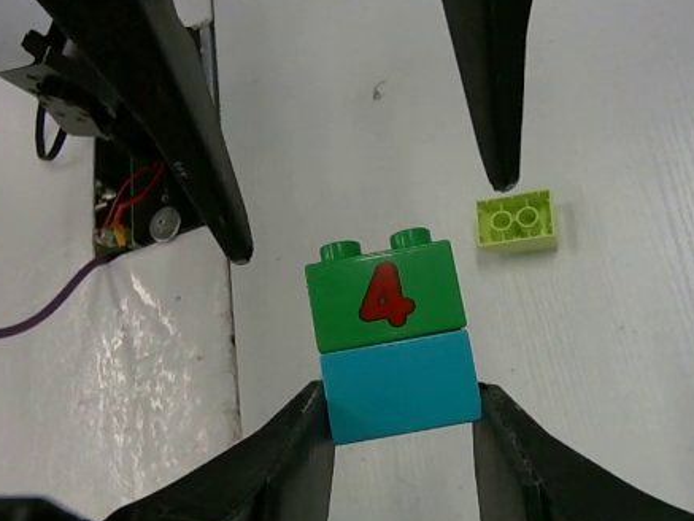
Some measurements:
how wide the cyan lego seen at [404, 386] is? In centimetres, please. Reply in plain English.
The cyan lego seen at [404, 386] is roughly 1.8 cm across.

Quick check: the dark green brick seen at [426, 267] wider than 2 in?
No

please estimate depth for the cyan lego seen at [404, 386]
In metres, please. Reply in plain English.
Seen from the camera, the cyan lego seen at [404, 386] lies at a depth of 0.131 m.

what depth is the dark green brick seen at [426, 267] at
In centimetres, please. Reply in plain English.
From the lens, the dark green brick seen at [426, 267] is about 13.4 cm away.

